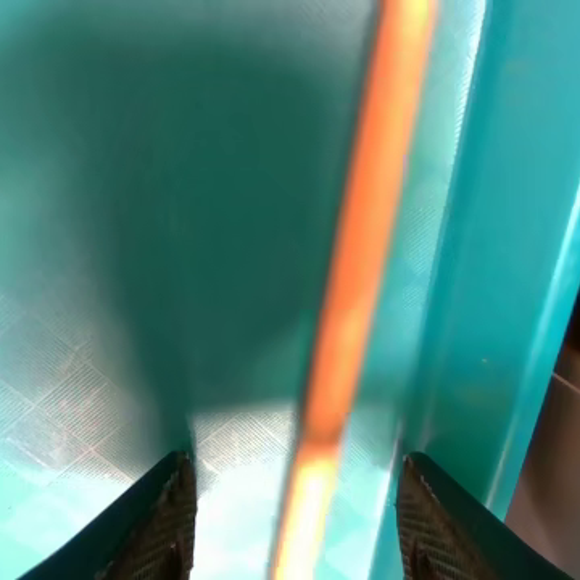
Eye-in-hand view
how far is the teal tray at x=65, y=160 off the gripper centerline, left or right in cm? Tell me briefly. I'd say 3.3cm left.
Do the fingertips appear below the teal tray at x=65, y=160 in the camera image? Yes.
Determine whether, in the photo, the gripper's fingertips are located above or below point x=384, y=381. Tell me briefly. The gripper's fingertips appear below point x=384, y=381 in the photo.
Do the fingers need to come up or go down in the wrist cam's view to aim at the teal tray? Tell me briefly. It's up.
